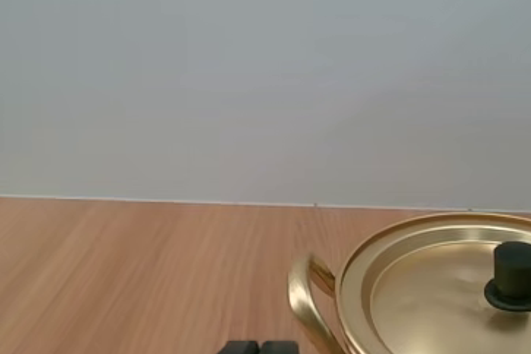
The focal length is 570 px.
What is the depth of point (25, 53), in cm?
45.9
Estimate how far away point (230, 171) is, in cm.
50.4
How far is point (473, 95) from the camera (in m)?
0.46
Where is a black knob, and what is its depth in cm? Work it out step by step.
Location: (512, 290)
Opposite edges: (513, 311), (516, 242)
Size in the image = sqrt((516 - 513)^2 + (311 - 242)^2) = 69 px
True size: about 3.2 cm
Distance = focal length * true size / size in the image = 570 * 3.2 / 69 = 26.4 cm
